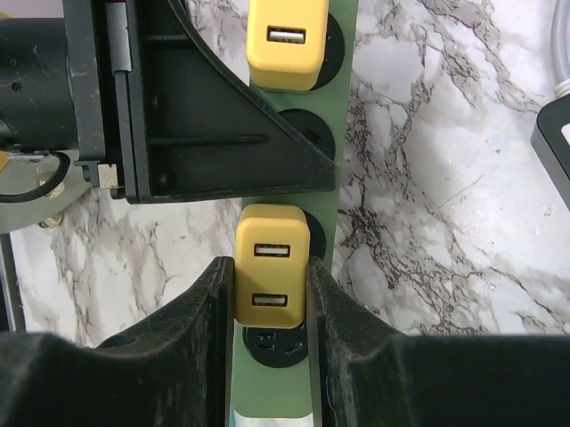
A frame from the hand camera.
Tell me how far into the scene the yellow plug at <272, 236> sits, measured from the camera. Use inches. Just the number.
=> 5.3
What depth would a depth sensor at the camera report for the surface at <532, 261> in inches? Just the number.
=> 8.2
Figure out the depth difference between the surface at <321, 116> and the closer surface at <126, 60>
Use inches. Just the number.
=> 1.3
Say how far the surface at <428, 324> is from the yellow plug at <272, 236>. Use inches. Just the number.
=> 5.6
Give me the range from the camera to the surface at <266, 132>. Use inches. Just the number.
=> 6.4
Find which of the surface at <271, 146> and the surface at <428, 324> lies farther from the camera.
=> surface at <428, 324>
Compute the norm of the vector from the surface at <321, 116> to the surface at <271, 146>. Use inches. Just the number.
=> 1.2
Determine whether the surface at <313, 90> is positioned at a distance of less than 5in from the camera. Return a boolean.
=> False
